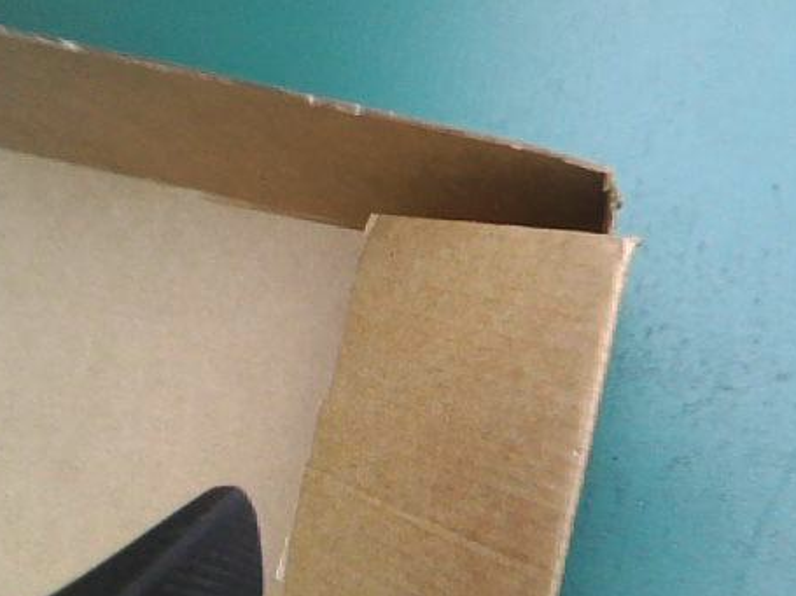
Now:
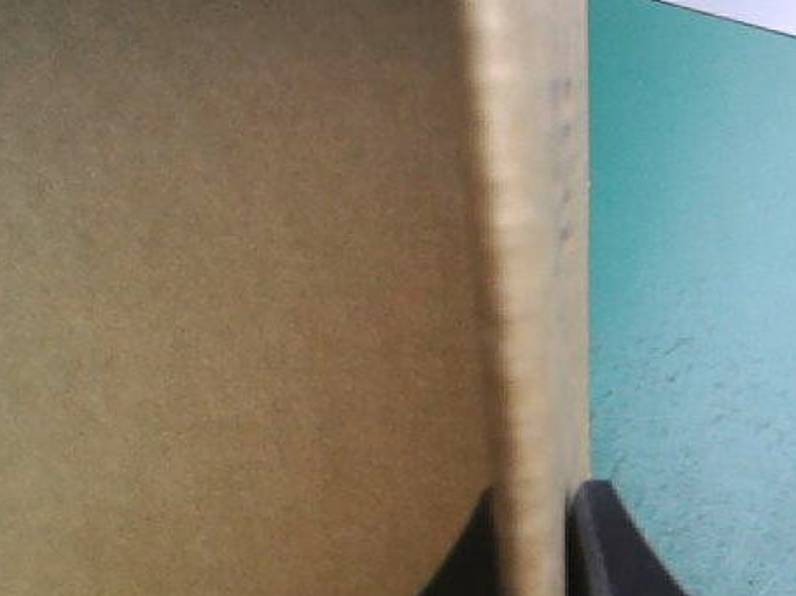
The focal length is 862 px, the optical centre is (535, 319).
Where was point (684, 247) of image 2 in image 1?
out of view
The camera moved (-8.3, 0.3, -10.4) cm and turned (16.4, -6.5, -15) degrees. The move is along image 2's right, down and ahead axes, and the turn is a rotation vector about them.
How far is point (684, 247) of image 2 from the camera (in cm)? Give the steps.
In image 1: out of view, so can't triangulate
Depth by eye ~ 48.1 cm
